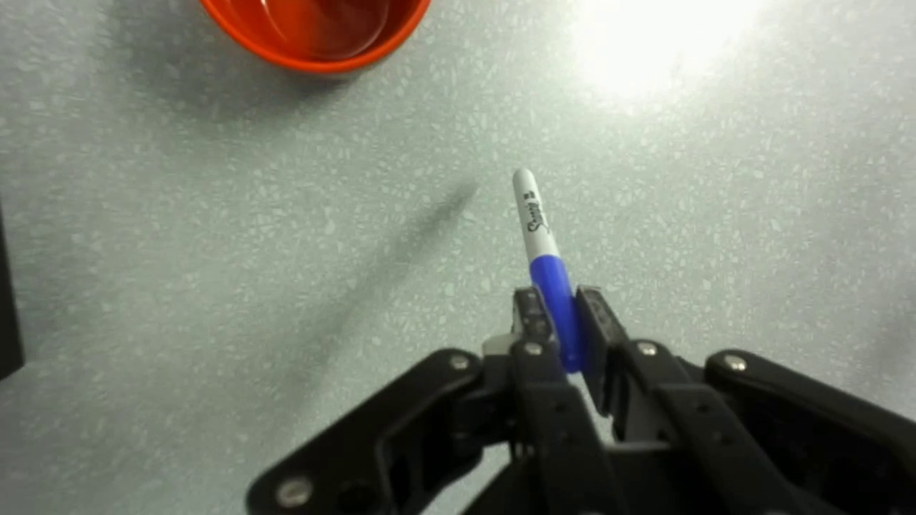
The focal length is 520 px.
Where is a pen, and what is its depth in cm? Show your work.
Location: (550, 272)
Endpoints: (530, 276), (564, 265)
Size in the image = √((564 - 530)² + (276 - 265)²) = 36 px
Physical size ≈ 1.2 cm
Depth = focal length × physical size / size in the image = 520 × 1.2 / 36 = 17.3 cm
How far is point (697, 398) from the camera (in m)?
0.10
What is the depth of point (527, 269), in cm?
30.8
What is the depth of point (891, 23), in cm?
31.6
